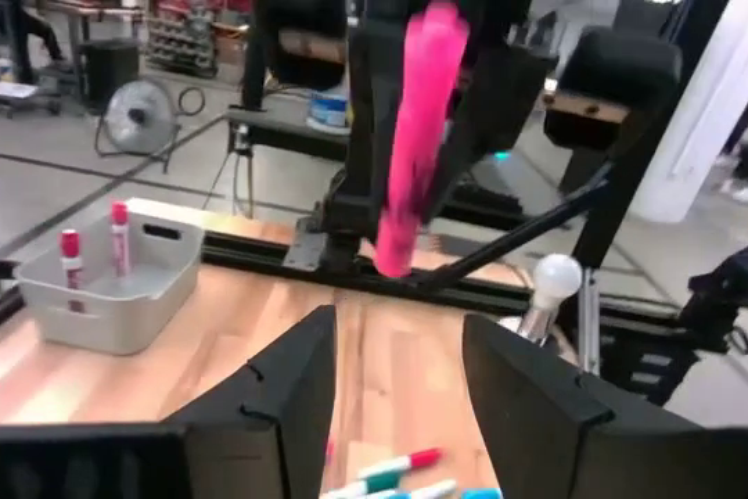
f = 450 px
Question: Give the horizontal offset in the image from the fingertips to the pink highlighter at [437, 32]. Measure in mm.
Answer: 12mm to the right, approximately.

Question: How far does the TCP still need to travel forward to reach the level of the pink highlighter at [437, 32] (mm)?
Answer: Something like 46mm.

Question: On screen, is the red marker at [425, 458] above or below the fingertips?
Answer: In the image, the red marker at [425, 458] is below the fingertips.

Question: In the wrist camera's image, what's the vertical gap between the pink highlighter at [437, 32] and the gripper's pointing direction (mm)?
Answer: It's 71mm up.

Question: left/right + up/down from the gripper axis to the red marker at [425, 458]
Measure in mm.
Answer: You'd go 53mm to the right and 280mm down.

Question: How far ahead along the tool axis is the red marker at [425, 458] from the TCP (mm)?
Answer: About 244mm, forward only.

